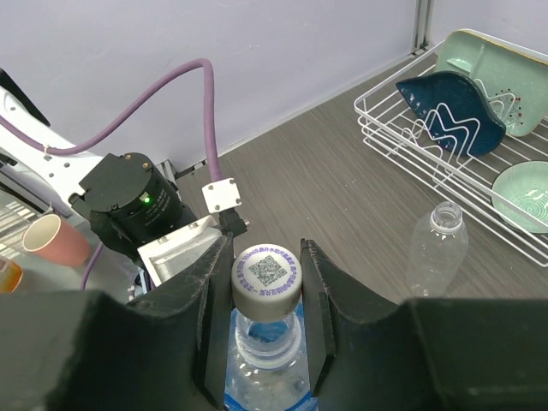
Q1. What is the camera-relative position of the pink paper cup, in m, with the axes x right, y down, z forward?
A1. [-0.459, 0.070, 0.676]

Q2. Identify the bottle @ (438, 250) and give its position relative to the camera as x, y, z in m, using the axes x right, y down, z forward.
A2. [0.188, 0.052, 0.384]

